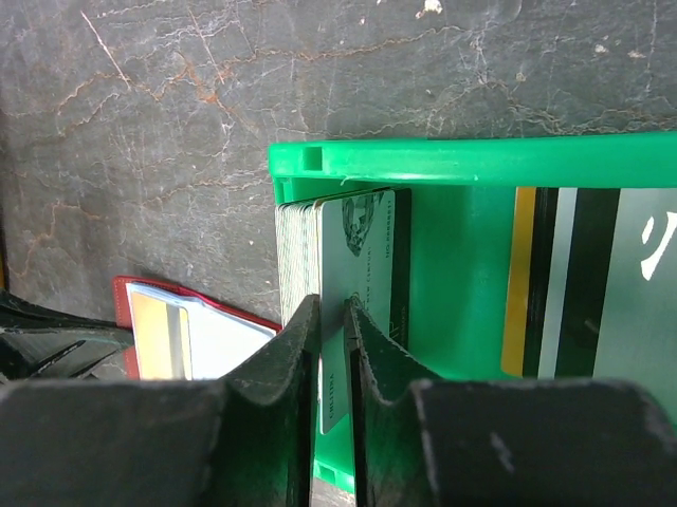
From where the picture was taken, pixel (639, 93) is about 138 millimeters away.
From where the picture was taken, pixel (344, 250) is about 140 millimeters away.
From where the picture was taken, pixel (145, 183) is about 295 millimeters away.
From where the picture was taken, pixel (35, 350) is about 300 millimeters away.
From where the picture was taken, pixel (530, 214) is about 157 millimeters away.
From where the picture was taken, pixel (637, 124) is about 140 millimeters away.
A string stretched from pixel (344, 250) to pixel (639, 93) would measure 113 millimeters.
Relative to the camera, pixel (111, 363) sits at a depth of 397 millimeters.
